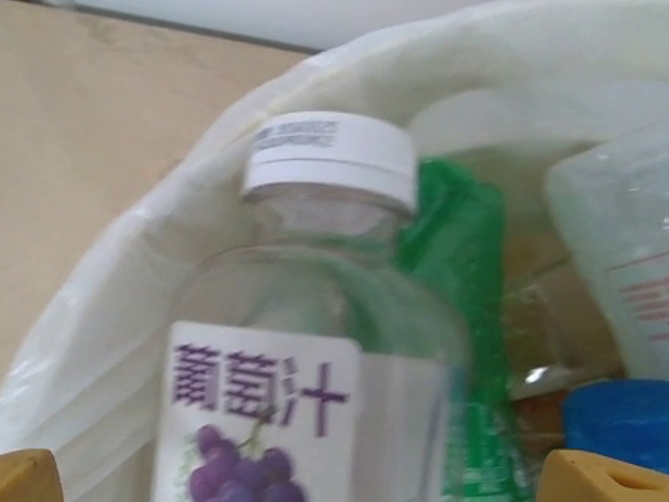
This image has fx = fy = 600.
distance from the grape bottle at (285, 434) to the blue cap at (634, 426), in centimeters?
The grape bottle at (285, 434) and the blue cap at (634, 426) sit about 8.6 cm from each other.
Judging from the image, how far is the surface at (102, 373) from the liner at (108, 302), in centimeters?
Measured in 3D, the distance from the surface at (102, 373) to the liner at (108, 302) is 1.6 cm.
Which is the more faraway one, the blue cap at (634, 426) or the grape bottle at (285, 434)?
Given the blue cap at (634, 426) and the grape bottle at (285, 434), the farther one from the lens is the blue cap.
Which would the camera see as farther away: the surface at (238, 450) or the surface at (572, 218)?
Comparing the surface at (572, 218) and the surface at (238, 450), the more distant object is the surface at (572, 218).
Work out how far the liner at (108, 302) is from the camera's viewpoint. Report lengths in centimeters.
The camera is separated from the liner at (108, 302) by 12.8 cm.
From the camera, how far is the surface at (102, 373), in centimeters?
The image puts the surface at (102, 373) at a depth of 12.8 cm.
Give me the direct distance from the surface at (572, 218) to the surface at (14, 411). Report lengths in centimeters.
The vector from the surface at (572, 218) to the surface at (14, 411) has a length of 15.0 cm.
Which is closer to the camera if you compare the surface at (14, 411) and the surface at (218, 182)?
Between the surface at (14, 411) and the surface at (218, 182), the one closer to the camera is the surface at (14, 411).
